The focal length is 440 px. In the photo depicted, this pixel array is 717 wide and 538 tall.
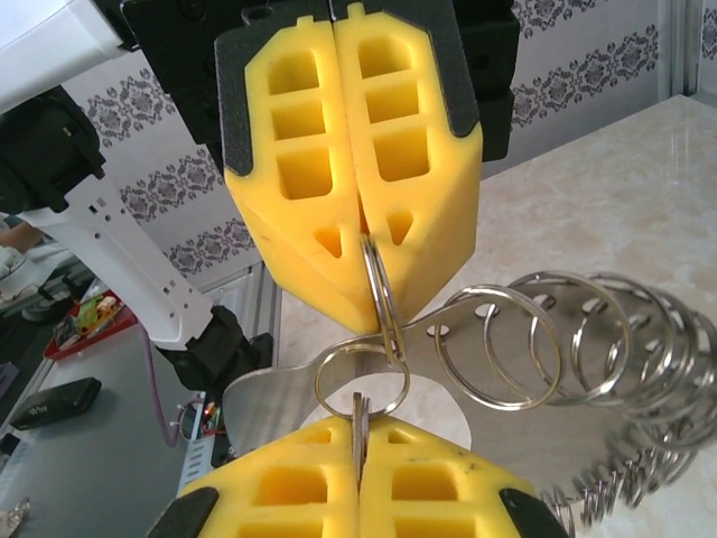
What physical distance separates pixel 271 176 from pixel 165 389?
69.1 centimetres

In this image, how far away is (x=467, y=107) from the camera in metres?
0.087

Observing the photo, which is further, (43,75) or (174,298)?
(174,298)

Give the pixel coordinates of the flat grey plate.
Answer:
(275, 392)

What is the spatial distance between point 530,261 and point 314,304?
520 millimetres

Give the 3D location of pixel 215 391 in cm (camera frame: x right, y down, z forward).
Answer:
(-17.7, 14.6, 54.3)

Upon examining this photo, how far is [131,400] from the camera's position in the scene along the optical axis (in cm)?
69.5

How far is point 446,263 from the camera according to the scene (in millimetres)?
92

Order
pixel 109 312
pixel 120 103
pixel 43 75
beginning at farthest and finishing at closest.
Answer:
pixel 109 312 → pixel 120 103 → pixel 43 75

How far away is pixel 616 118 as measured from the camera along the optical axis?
75.4 centimetres

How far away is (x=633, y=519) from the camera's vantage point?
32.6 cm

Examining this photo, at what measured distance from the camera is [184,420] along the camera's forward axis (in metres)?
0.611

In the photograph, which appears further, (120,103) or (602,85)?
(602,85)

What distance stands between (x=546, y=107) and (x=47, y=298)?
1.364 m

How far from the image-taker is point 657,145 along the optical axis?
62.0 centimetres

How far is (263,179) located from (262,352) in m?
0.575

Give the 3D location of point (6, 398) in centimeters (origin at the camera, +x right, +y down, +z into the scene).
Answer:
(-73.2, 25.9, 90.5)

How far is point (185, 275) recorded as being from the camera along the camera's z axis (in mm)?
851
